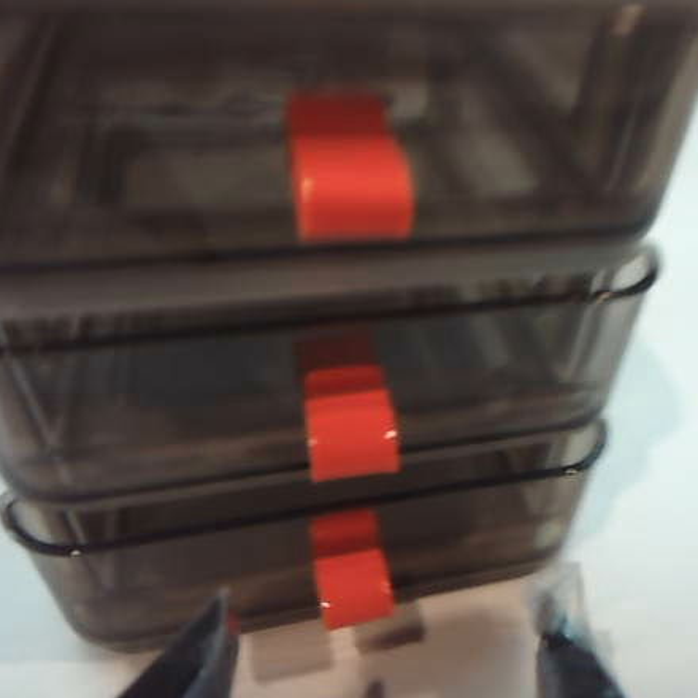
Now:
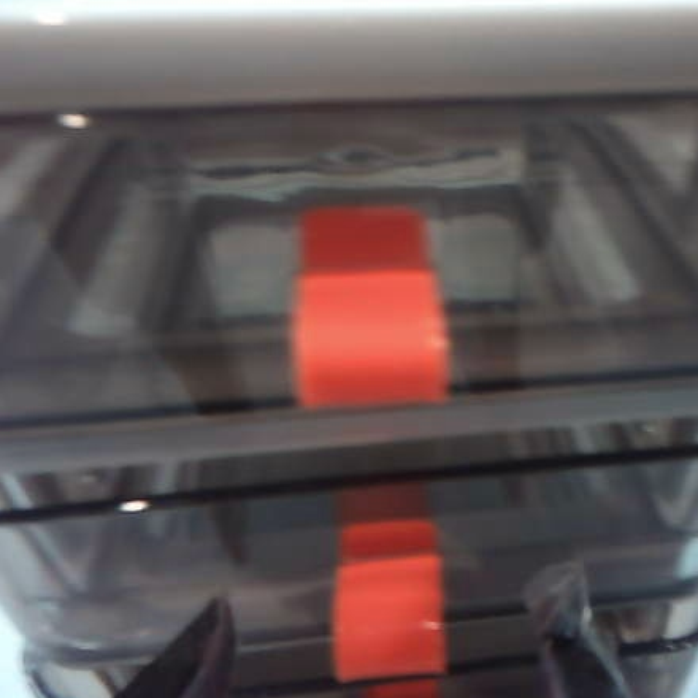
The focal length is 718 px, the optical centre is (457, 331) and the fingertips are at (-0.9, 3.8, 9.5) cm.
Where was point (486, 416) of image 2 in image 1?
[431, 269]
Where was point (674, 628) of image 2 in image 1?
[571, 457]
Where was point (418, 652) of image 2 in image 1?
[379, 458]
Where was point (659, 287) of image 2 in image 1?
[555, 181]
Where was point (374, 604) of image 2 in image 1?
[340, 422]
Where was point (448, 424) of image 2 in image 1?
[402, 273]
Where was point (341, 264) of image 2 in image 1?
[323, 130]
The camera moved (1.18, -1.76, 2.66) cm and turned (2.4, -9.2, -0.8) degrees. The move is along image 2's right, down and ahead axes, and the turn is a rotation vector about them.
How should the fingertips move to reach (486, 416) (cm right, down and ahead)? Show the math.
In image 1: (431, 269)
Lens distortion: small
Corrected for the turn = (431, 269) rotated by (-2.4, 9.2, 0.8) degrees = (547, 299)
Shift in y = 299 - 416 = -117 px
Pixels from centre = 299 - 331 = -32 px
Depth = (focal length * move down - pixels from centre * move ahead) / shift = (718 * (-1.76) - (-32) * 2.66) / (-117) = (-1263.68 - (-85.12)) / (-117) = -1178.56 / (-117) = 10.1 cm
Right of the camera = (x - centre x) * depth / focal length = (486 - 457) * 10.1 / 718 = 0.4 cm
Down from the camera = (y - centre y) * depth / focal length = (416 - 331) * 10.1 / 718 = 1.2 cm
Offset = (right, down, depth) - fingertips = (0.4, 1.2, 10.1) - (-0.9, 3.8, 9.5) = (1.3, -2.6, 0.6) cm
Is that point where the fingertips would close? no
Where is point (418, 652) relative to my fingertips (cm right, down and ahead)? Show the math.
In image 1: (379, 458)
Lens distortion: small
Corrected for the turn = (379, 458) rotated by (-2.4, 9.2, 0.8) degrees = (492, 488)
Shift in y = 488 - 652 = -164 px
Pixels from centre = 488 - 331 = 157 px
Depth = (focal length * move down - pixels from centre * move ahead) / shift = (718 * (-1.76) - 157 * 2.66) / (-164) = (-1263.68 - 417.62) / (-164) = -1681.3 / (-164) = 10.3 cm
Right of the camera = (x - centre x) * depth / focal length = (418 - 457) * 10.3 / 718 = -0.6 cm
Down from the camera = (y - centre y) * depth / focal length = (652 - 331) * 10.3 / 718 = 4.6 cm
Offset = (right, down, depth) - fingertips = (-0.6, 4.6, 10.3) - (-0.9, 3.8, 9.5) = (0.3, 0.8, 0.8) cm
Is that point where the fingertips would close? yes
